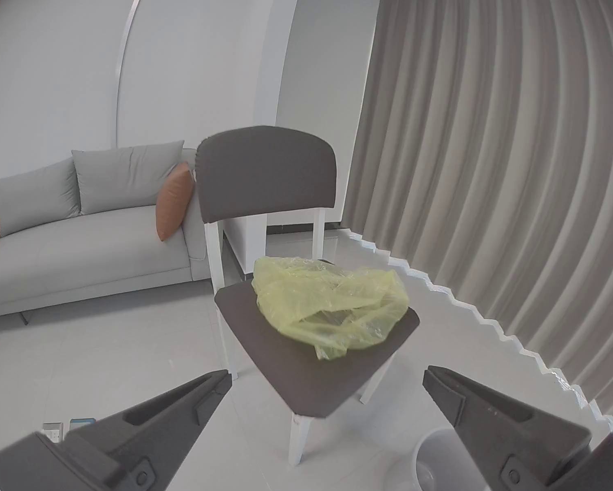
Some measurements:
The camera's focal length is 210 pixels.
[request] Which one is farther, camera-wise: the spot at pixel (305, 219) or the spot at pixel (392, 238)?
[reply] The spot at pixel (305, 219).
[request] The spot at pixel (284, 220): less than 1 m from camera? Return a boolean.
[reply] False
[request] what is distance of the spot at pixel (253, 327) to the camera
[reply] 0.39 m.
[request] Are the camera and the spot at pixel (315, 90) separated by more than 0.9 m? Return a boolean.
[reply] True
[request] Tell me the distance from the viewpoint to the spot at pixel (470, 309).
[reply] 1.21 m.
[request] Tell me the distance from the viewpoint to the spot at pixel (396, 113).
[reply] 1.58 m.
